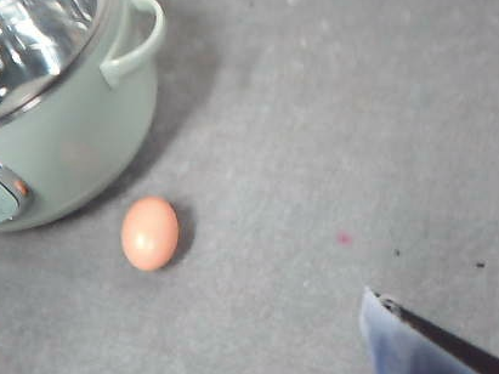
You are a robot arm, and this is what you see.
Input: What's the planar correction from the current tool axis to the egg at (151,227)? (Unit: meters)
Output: left 0.025, down 0.091
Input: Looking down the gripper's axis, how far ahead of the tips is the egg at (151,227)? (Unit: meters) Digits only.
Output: 0.248
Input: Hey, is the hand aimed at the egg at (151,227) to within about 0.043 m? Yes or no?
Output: no
